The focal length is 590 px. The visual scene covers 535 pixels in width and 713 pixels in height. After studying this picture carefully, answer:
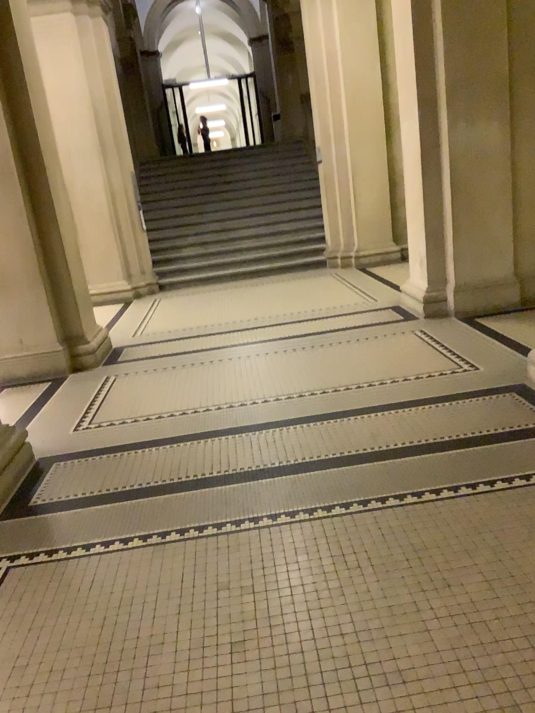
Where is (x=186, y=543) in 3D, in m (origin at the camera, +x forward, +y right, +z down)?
(2.47, -0.33, 0.81)

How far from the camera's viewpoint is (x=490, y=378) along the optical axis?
3801 millimetres

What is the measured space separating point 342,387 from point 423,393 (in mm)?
560

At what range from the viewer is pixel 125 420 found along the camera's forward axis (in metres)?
3.89

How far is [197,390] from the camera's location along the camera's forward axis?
433 cm

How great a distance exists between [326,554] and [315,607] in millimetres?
286

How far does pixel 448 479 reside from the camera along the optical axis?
2.67m

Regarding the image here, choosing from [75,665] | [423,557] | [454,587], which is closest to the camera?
[75,665]

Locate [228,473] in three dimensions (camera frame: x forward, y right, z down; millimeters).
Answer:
(3012, -192, 634)

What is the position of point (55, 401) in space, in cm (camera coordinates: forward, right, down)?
(442, -157, 39)

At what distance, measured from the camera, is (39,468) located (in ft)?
11.0

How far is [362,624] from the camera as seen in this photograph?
189 centimetres

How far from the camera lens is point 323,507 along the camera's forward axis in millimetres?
2604

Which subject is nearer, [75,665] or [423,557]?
[75,665]

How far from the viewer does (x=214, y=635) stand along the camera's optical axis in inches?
75.8

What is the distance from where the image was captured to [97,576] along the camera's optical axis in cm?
231

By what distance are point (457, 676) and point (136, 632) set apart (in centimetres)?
102

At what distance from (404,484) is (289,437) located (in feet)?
2.72

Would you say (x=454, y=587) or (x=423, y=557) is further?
(x=423, y=557)

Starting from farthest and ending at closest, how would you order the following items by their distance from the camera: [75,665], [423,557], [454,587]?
[423,557] → [454,587] → [75,665]

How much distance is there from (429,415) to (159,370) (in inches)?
94.4

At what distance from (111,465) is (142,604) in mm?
1266
